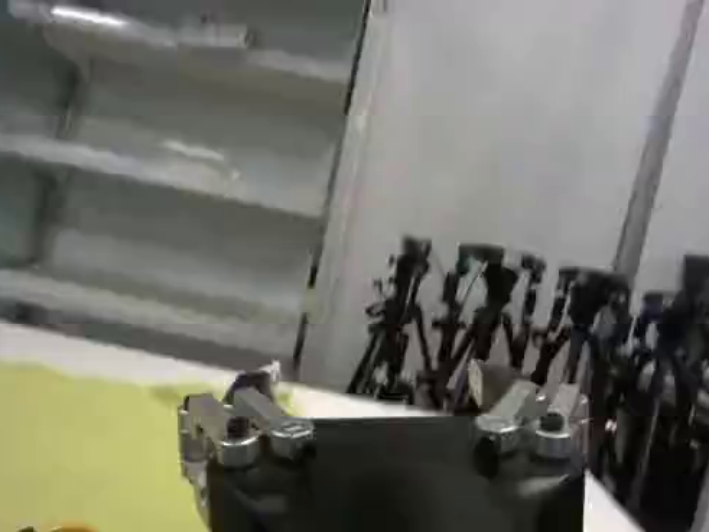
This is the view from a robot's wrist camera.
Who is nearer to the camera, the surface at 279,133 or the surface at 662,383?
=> surface at 662,383
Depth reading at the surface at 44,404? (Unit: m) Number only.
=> 0.53
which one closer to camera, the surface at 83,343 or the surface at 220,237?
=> surface at 83,343
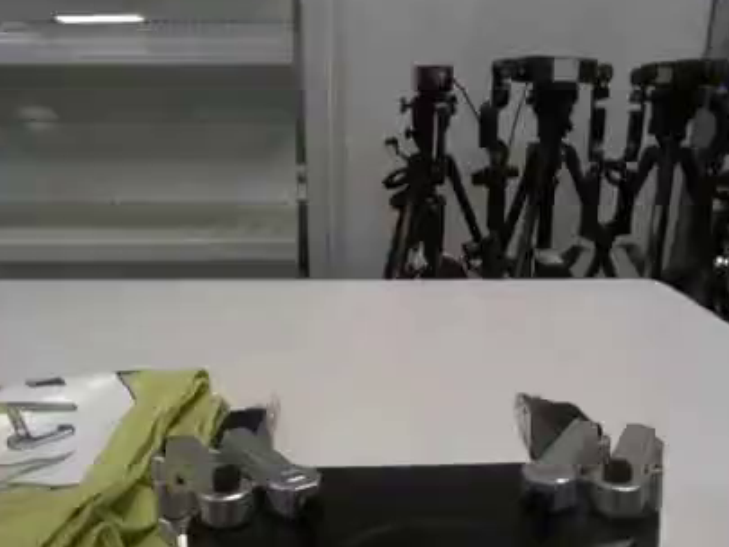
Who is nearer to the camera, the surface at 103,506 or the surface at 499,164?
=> surface at 103,506
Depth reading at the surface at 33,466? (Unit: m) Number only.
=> 0.34
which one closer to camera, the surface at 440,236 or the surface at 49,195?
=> surface at 440,236
